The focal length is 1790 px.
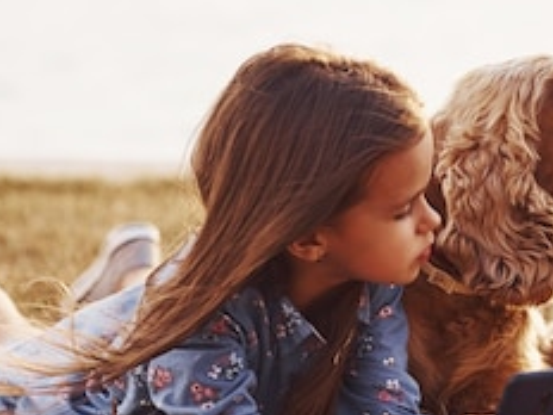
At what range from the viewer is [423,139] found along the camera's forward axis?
13.1ft

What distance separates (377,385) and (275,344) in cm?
29

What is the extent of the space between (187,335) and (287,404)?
456 mm

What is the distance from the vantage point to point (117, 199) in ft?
30.7

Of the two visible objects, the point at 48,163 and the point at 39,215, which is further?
the point at 48,163

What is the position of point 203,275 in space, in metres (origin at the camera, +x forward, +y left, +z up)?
(4.03, 0.16, -0.15)

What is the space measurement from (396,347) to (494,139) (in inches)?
25.4

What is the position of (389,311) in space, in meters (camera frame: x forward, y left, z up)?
(4.48, -0.28, -0.26)

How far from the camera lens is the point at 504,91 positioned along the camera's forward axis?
4802mm

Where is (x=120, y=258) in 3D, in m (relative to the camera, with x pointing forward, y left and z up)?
(6.12, 0.53, -0.17)

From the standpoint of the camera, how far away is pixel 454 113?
192 inches

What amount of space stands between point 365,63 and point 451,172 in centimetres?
71

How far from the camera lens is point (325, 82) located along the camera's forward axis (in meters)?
3.95

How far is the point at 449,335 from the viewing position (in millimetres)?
4800

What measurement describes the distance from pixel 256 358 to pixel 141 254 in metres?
1.91

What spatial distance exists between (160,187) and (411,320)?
5107 mm

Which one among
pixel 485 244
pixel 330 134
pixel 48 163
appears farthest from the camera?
pixel 48 163

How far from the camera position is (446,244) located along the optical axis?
466 cm

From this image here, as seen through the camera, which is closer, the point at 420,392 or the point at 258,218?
the point at 258,218

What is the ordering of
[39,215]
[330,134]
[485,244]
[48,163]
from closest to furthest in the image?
[330,134] < [485,244] < [39,215] < [48,163]

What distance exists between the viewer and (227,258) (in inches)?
157

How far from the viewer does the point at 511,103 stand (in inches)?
188

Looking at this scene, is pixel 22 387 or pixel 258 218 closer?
pixel 258 218
